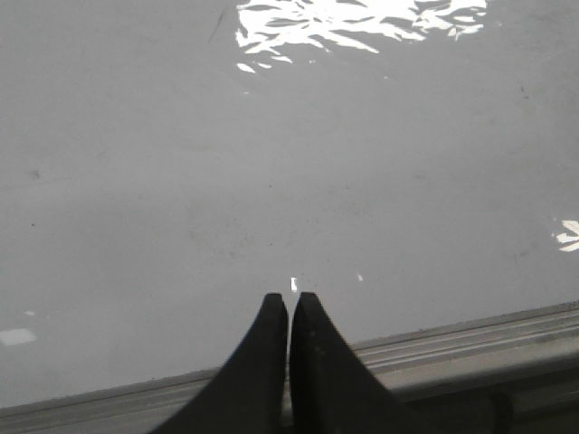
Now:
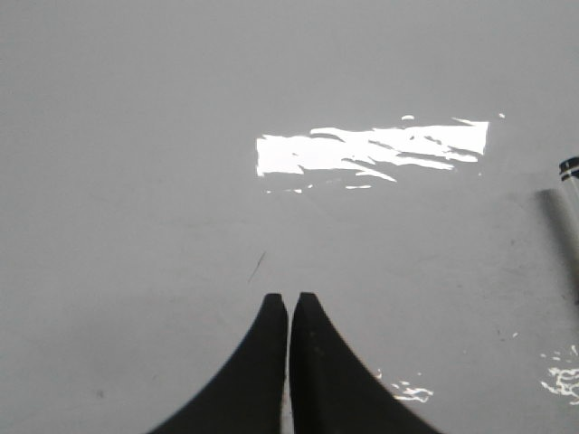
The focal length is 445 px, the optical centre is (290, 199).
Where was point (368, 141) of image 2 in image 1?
out of view
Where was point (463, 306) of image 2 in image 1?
[483, 61]
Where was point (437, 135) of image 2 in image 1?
out of view
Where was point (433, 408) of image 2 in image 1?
[442, 177]
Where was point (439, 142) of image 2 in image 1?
out of view
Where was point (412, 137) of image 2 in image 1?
out of view
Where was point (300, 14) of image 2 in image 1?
out of view
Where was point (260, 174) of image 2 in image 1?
out of view
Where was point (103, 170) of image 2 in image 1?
out of view
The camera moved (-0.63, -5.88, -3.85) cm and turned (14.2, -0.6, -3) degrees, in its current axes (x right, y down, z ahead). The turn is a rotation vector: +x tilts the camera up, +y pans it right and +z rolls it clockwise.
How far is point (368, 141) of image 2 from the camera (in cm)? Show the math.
Same point in image 1: out of view, so can't triangulate
Estimated depth ≈ 25.4 cm
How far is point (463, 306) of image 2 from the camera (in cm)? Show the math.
Same point in image 1: (483, 61)
Lens distortion: small
With the camera's turn undone = (483, 61) rotated by (-14.2, 0.6, 3) degrees = (484, 185)
Disparity in y = 185 − 306 = -121 px
Pixels from centre = 185 − 199 = -14 px
Depth = (focal length × move down − pixels from centre × move ahead) ÷ disparity = (445 × (-5.88) − (-14) × (-3.85)) ÷ (-121) = (-2616.6 − 53.9) ÷ (-121) = -2670.5 ÷ (-121) = 22.1 cm
